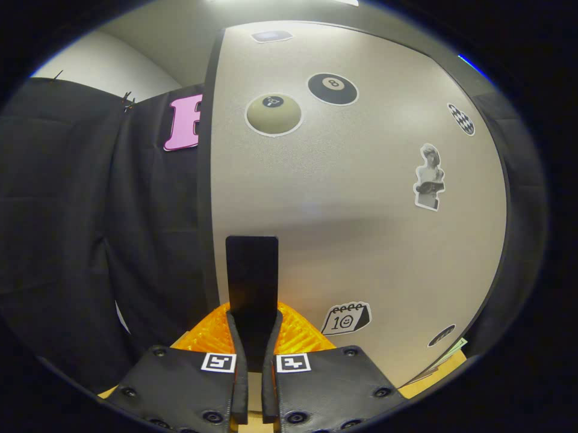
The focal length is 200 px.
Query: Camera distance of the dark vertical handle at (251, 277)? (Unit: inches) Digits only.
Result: 4.2
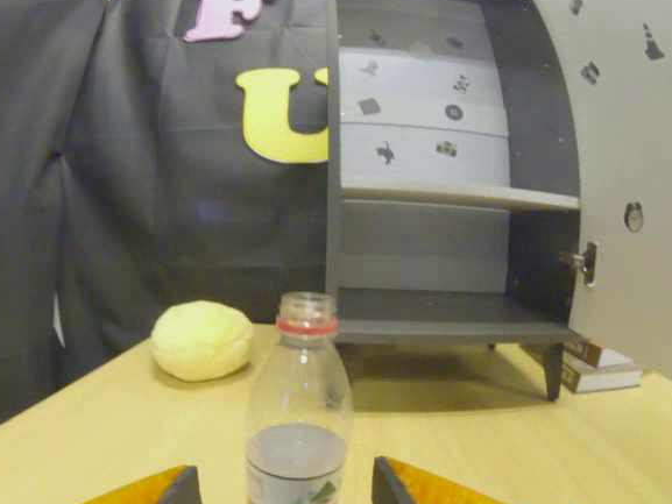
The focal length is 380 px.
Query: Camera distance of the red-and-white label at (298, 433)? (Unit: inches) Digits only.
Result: 6.9
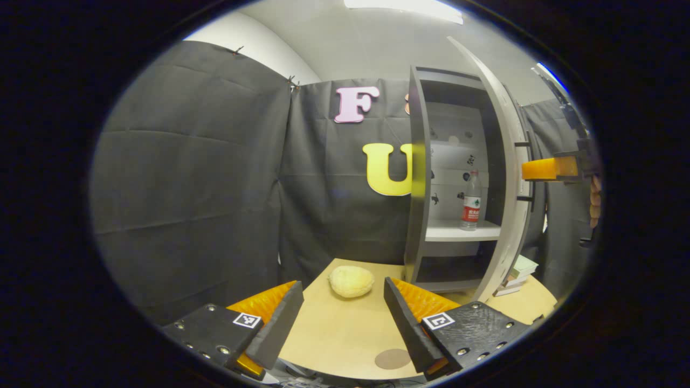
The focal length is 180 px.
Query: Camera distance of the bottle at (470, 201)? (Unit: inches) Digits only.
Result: 18.7
